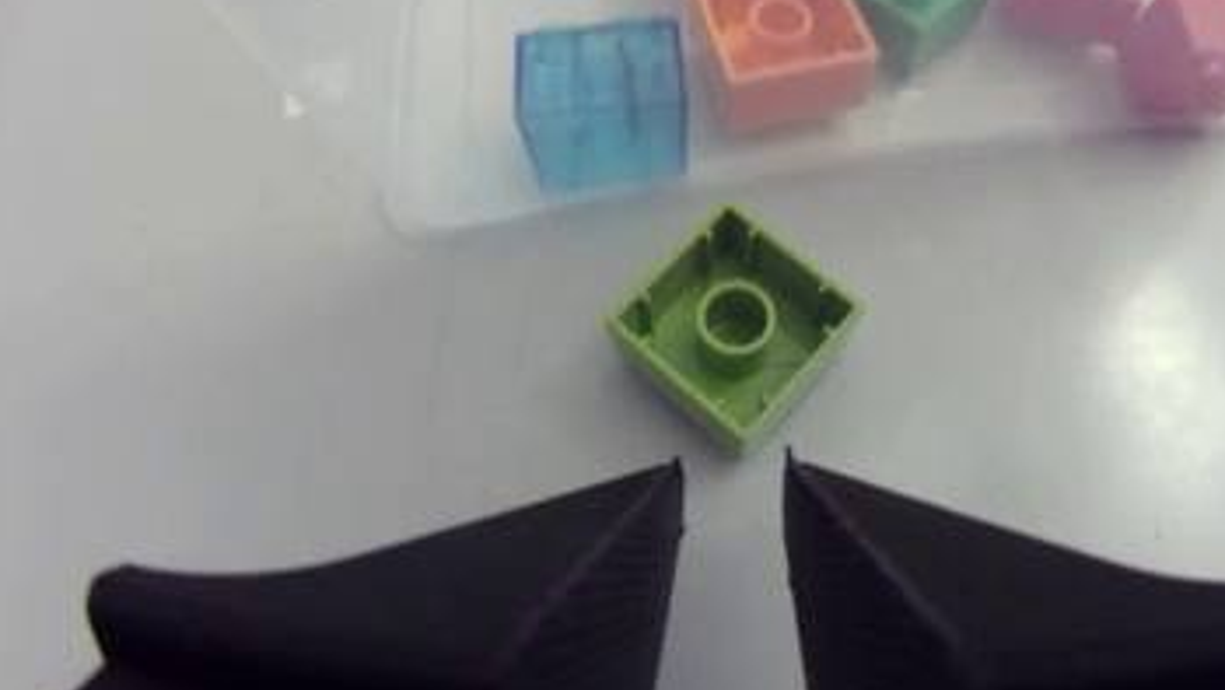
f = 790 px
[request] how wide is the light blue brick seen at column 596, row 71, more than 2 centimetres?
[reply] yes
